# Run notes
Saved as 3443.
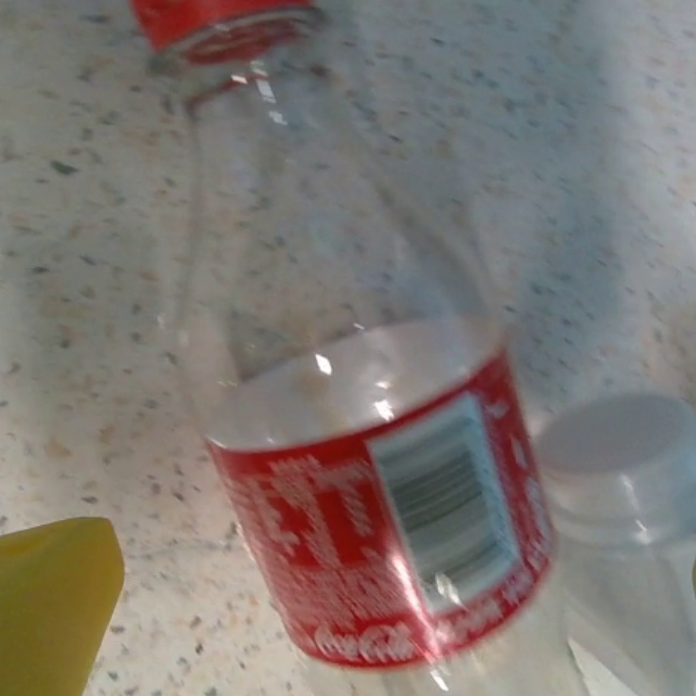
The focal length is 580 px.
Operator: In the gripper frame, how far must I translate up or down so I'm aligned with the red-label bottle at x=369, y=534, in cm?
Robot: 0.4 up
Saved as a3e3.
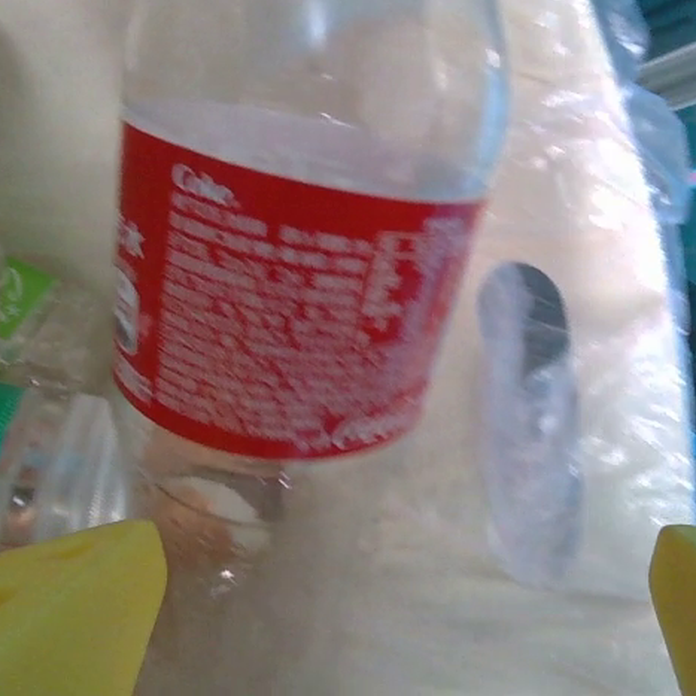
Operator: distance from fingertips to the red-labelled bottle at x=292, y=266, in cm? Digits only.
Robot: 4.9
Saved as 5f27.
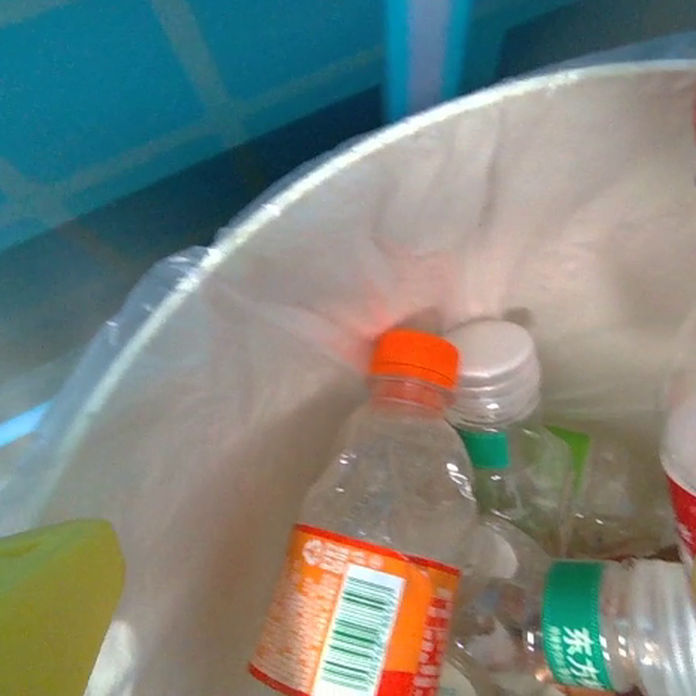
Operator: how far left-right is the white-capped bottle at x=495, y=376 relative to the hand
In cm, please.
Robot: 3.2 right
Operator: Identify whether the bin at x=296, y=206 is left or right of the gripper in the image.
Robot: left
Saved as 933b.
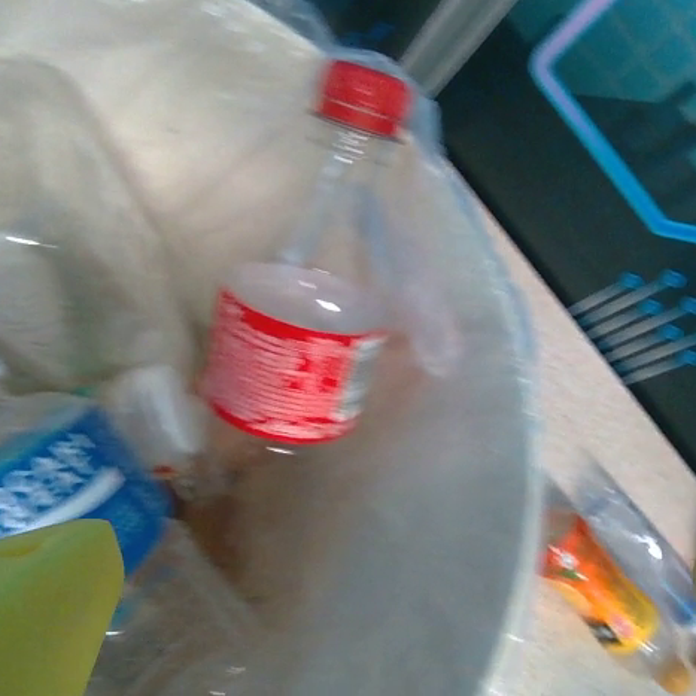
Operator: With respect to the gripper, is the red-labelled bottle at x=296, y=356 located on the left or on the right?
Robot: left
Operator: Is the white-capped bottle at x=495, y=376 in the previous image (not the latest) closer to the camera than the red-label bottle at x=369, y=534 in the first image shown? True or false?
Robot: false
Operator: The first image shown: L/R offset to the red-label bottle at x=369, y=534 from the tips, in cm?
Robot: 0.6 left
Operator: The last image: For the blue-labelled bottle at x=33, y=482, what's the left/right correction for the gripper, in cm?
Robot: 10.3 left
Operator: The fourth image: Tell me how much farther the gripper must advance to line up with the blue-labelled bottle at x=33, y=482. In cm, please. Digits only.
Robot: 5.4
